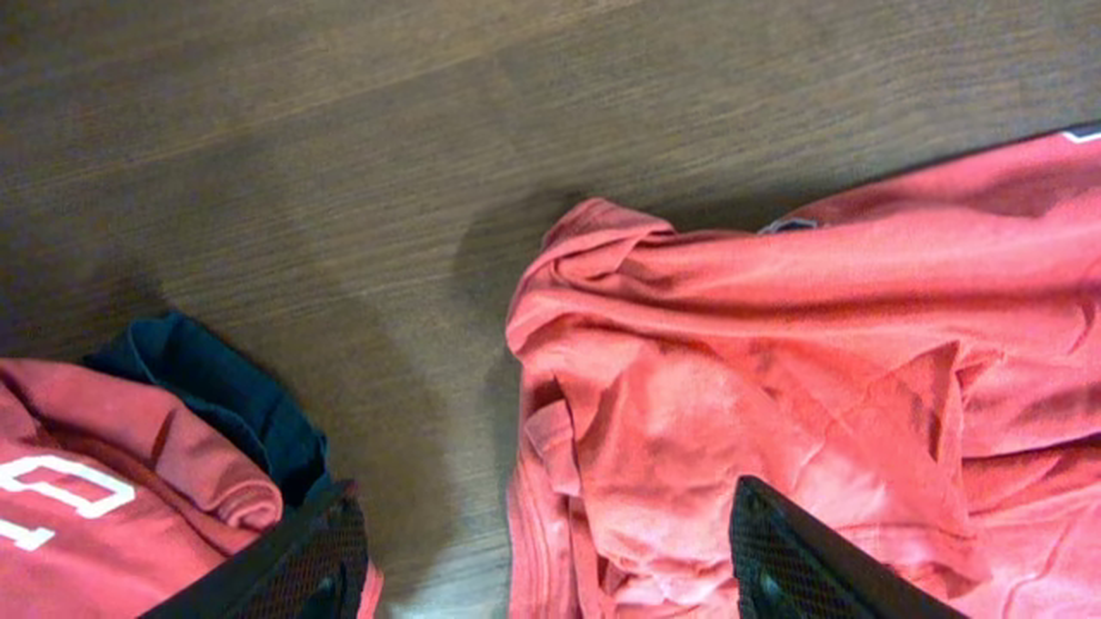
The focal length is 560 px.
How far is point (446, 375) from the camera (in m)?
0.296
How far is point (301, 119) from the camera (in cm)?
29.1
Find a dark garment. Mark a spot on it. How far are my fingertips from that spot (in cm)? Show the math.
Where the fingertips would meet: at (546, 508), depth ≈ 9.5 cm
Dark garment: at (166, 353), depth ≈ 27.3 cm
Forward = object depth - fingertip depth = 27.3 - 9.5 = 17.8 cm
Right of the fingertips ≈ -18.9 cm
Down from the fingertips ≈ -1.3 cm
Total distance = √(forward² + right² + down²) = √(17.8² + (-18.9)² + (-1.3)²) = 26.0 cm
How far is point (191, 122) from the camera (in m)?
0.297
